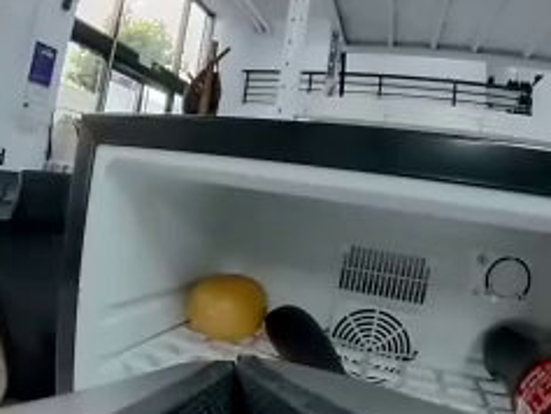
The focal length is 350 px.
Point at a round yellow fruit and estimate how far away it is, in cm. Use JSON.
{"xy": [226, 305], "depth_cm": 28.5}
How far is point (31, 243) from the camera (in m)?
0.89
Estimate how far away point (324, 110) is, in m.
0.79
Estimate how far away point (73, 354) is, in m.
0.22
